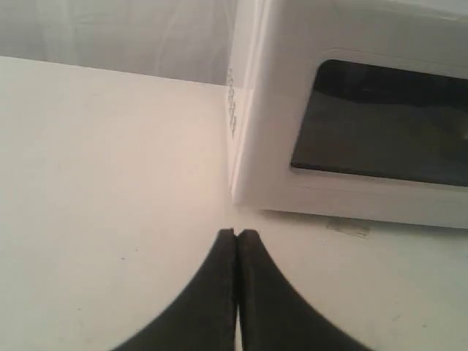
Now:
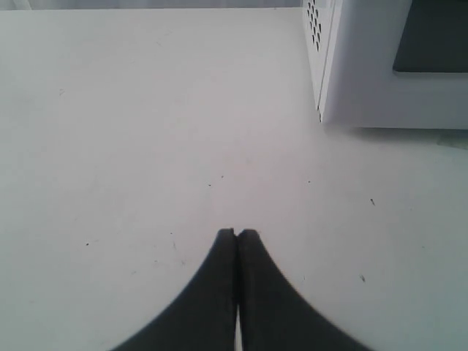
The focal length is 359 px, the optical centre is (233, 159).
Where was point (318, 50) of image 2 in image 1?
[233, 137]
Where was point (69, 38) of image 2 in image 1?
out of view
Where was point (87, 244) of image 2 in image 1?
out of view
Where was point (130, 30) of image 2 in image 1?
[58, 89]
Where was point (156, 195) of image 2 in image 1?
[66, 269]
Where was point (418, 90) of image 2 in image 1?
[310, 183]
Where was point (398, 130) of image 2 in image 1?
[296, 212]
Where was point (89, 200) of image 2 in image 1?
out of view
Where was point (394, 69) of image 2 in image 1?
[291, 165]
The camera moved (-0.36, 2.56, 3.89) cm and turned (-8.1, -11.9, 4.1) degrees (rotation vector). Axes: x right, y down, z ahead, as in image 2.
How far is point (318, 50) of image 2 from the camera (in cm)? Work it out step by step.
In image 1: (233, 137)
Lens distortion: small
Without the rotation = (233, 137) rotated by (8.1, 11.9, -4.1) degrees = (306, 81)
Disparity in y = 81 - 50 = 31 px
Pixels from centre = 81 - 159 = -78 px
Depth = (focal length × move down - pixels from centre × move ahead) / disparity = (359 × 2.56 - (-78) × 3.89) / 31 = (919.04 - (-303.42)) / 31 = 1222.46 / 31 = 39.4 cm
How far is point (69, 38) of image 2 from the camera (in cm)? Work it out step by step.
In image 1: out of view, so can't triangulate
Depth by eye ≈ 59.5 cm
